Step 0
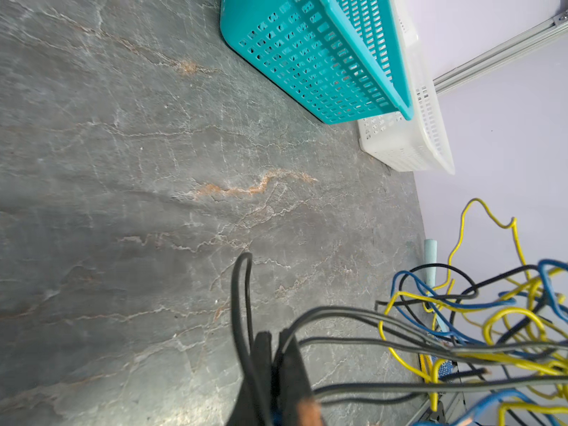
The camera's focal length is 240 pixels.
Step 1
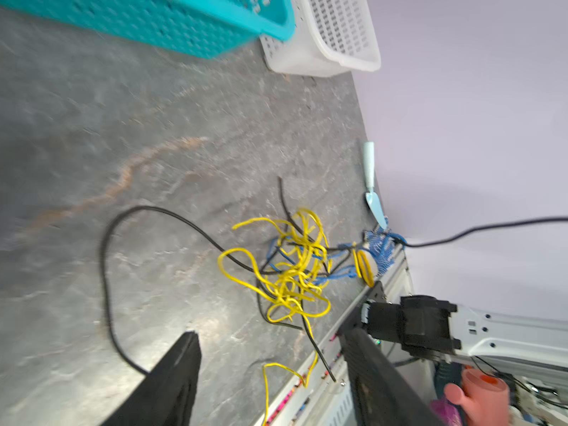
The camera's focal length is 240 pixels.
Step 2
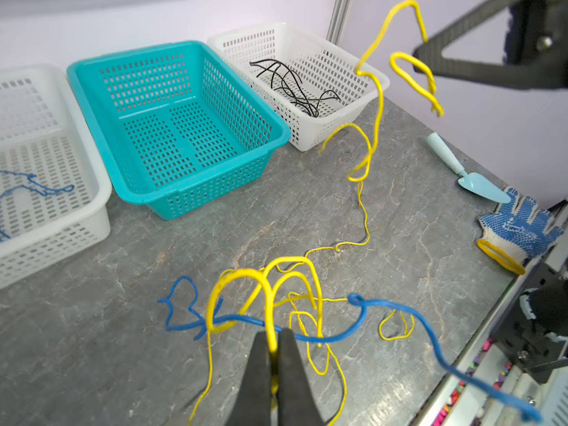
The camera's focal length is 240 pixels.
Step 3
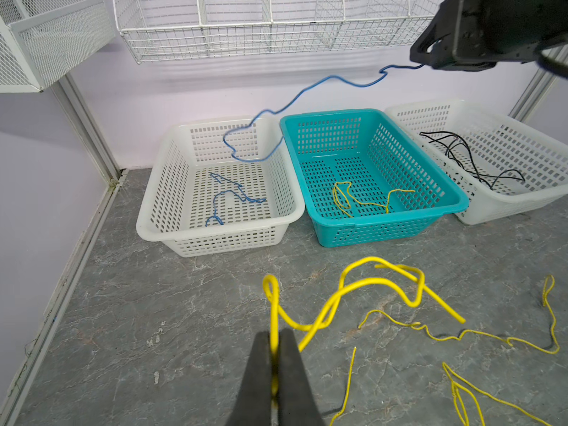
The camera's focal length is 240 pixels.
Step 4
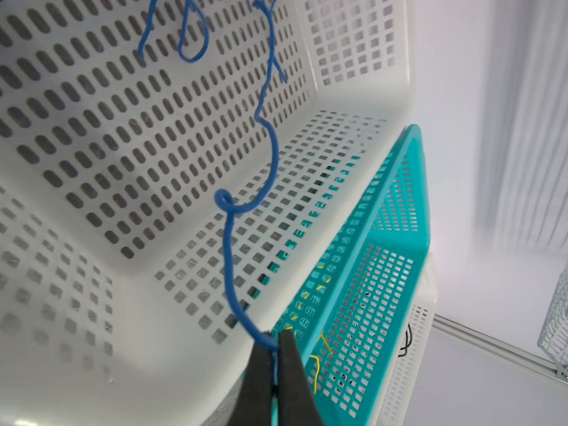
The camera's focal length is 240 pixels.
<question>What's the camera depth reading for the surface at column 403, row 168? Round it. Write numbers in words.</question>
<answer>fourteen inches</answer>
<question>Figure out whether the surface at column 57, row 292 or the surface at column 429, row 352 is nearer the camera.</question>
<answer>the surface at column 57, row 292</answer>
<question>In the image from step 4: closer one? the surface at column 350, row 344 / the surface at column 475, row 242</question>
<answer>the surface at column 350, row 344</answer>
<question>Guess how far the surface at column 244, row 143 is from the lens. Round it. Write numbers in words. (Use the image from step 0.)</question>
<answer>nine inches</answer>
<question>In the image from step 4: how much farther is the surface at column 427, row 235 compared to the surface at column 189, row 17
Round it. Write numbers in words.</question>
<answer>ten inches</answer>
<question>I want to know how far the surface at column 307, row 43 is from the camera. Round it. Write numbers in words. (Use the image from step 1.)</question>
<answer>twelve inches</answer>
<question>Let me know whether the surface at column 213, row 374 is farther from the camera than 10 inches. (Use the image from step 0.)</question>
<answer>no</answer>
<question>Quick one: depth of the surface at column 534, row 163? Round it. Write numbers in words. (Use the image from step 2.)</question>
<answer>twenty-two inches</answer>
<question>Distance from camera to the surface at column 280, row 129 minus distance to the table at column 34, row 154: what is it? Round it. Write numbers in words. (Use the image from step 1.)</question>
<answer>eight inches</answer>
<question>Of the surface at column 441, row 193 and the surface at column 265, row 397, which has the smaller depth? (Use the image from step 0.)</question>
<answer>the surface at column 265, row 397</answer>
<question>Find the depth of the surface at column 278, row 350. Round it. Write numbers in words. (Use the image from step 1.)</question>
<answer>twelve inches</answer>
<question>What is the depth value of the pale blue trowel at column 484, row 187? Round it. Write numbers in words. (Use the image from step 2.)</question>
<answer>twenty-one inches</answer>
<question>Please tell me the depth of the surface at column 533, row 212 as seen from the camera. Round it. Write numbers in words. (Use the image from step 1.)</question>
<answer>twenty-two inches</answer>
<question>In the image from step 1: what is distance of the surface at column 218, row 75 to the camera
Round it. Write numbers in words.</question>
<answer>twelve inches</answer>
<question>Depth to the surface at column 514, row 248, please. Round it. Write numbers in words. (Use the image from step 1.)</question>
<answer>twenty-four inches</answer>
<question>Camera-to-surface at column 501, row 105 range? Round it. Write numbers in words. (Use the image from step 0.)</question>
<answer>twenty-six inches</answer>
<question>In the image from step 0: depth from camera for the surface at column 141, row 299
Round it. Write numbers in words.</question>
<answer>five inches</answer>
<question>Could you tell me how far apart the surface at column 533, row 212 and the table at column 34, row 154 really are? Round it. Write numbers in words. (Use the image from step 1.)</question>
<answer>thirty-three inches</answer>
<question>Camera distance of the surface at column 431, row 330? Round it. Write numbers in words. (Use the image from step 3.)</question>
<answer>fifteen inches</answer>
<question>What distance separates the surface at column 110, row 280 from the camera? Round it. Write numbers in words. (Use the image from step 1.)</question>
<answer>seven inches</answer>
